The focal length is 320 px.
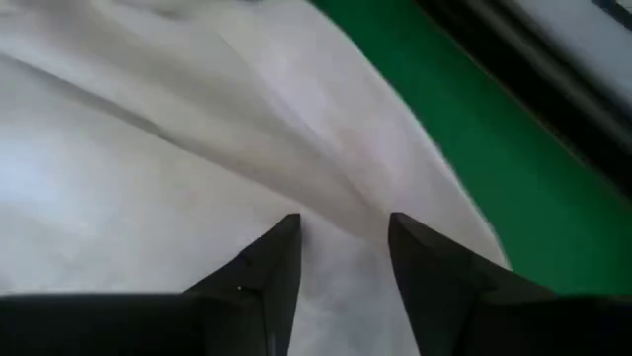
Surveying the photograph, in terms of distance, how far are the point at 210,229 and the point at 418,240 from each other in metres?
0.071

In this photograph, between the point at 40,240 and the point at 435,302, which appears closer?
the point at 435,302

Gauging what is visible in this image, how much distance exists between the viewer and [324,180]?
115 millimetres

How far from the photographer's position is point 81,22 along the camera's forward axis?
116mm

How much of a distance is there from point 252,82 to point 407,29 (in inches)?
3.36

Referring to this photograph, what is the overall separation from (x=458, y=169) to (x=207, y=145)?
10.5 centimetres

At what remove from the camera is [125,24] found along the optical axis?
4.58 inches

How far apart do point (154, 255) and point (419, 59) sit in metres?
0.140

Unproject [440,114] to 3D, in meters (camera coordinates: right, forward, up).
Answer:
(0.057, 0.145, 0.030)

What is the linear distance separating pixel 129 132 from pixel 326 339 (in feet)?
0.341

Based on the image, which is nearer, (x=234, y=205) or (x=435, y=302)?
(x=435, y=302)

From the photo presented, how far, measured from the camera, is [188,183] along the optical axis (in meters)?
0.116

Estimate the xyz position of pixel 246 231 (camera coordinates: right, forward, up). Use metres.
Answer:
(-0.025, 0.114, -0.019)

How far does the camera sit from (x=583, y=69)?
5.82 inches

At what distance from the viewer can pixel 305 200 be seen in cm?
11.5

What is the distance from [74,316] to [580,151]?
18.4 cm

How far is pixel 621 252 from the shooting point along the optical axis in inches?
5.32

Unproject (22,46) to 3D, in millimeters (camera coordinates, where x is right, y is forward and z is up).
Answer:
(-105, 114, 47)

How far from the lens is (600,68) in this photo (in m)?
0.148

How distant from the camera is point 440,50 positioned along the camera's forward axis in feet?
0.500

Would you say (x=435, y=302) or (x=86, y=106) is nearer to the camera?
(x=435, y=302)
